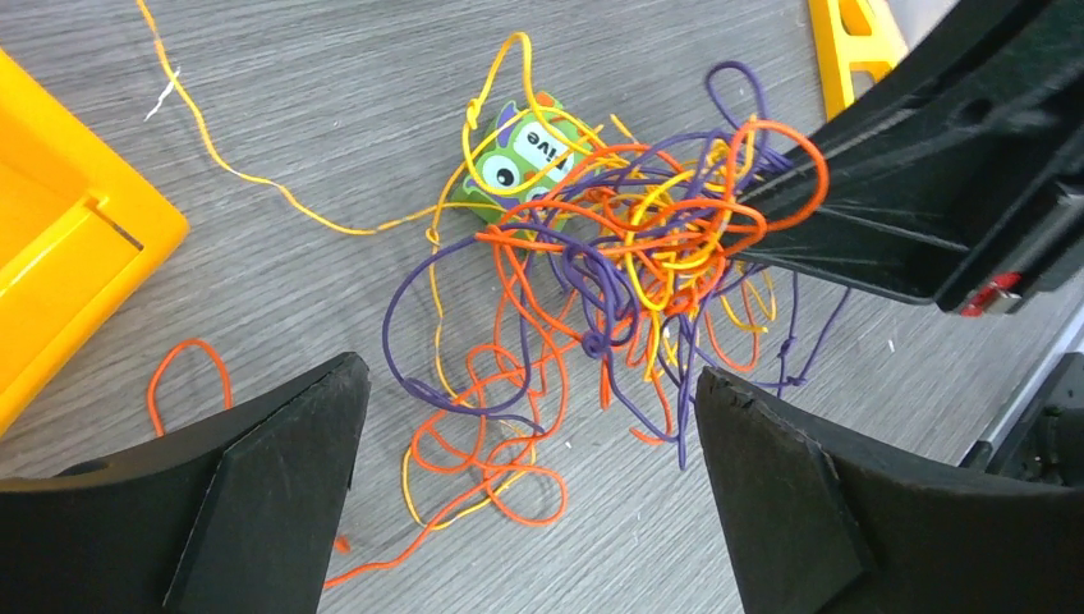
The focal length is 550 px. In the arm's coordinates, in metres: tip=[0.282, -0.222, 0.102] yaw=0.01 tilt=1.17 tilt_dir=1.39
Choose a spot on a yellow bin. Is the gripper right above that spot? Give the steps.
Yellow bin: at (92, 229)
Where the gripper would land: (443, 403)
Error right in the image ≈ -0.114 m
Error up in the image ≈ 0.040 m
Image right, in the arm's axes = (cos(yaw), sin(yaw)) = (cos(0.01), sin(0.01)) = (1.000, 0.010)
Image up, in the arm's axes = (-sin(yaw), cos(yaw)) = (-0.010, 1.000)
Move = error right * image right + error up * image up = -0.114 * (1.000, 0.010) + 0.040 * (-0.010, 1.000) = (-0.114, 0.039) m
New position = tip + move = (0.282, -0.222) + (-0.114, 0.039) = (0.168, -0.183) m
Length of the move = sqrt((-0.114)^2 + 0.039^2) = 0.120 m
Lined up (within 0.02 m)? 0.120 >= 0.02, so no
